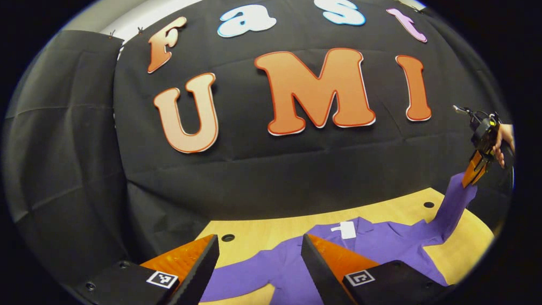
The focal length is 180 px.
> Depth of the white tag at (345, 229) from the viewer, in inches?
21.1
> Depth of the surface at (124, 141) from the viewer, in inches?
27.4
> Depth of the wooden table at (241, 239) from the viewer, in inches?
23.6
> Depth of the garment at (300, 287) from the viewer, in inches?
12.0
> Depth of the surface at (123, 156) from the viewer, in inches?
28.0
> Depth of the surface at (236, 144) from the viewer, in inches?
25.4
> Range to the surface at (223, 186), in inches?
28.3
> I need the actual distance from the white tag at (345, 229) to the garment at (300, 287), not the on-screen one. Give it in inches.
12.2
